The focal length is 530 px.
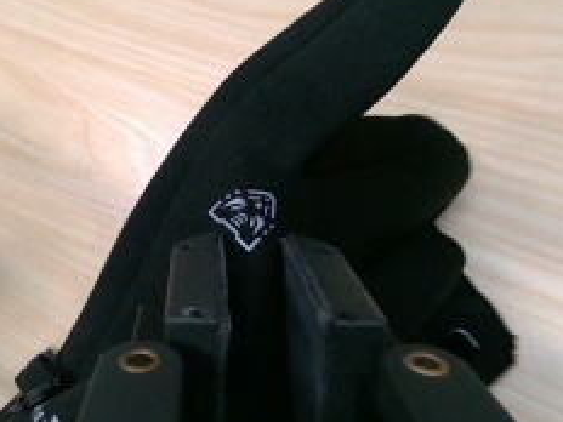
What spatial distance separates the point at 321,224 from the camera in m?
0.13

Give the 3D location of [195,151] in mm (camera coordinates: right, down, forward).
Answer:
(-16, -11, 97)

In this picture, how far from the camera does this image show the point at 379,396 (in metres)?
0.07

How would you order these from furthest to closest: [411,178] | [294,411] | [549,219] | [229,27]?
1. [229,27]
2. [549,219]
3. [411,178]
4. [294,411]

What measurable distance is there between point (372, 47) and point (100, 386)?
0.256 feet

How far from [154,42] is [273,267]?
0.21m

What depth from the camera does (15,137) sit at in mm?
253

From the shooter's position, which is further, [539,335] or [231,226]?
[539,335]

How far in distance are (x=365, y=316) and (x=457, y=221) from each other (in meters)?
0.14

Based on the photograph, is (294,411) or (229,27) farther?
(229,27)

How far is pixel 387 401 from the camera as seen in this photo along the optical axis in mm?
66

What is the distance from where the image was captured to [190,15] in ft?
0.91

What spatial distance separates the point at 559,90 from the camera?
0.748ft

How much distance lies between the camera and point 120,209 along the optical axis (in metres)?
0.23

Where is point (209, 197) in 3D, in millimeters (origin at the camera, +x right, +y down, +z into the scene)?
(-13, -2, 93)

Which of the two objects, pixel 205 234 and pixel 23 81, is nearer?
pixel 205 234

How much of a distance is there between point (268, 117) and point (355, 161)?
6.2cm

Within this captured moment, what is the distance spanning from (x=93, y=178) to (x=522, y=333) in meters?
0.18

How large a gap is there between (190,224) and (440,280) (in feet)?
0.36

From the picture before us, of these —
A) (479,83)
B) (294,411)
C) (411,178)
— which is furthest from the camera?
(479,83)

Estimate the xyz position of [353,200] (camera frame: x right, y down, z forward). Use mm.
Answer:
(19, -3, 148)

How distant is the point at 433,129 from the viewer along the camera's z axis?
193mm

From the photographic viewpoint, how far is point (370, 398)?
7.2 cm
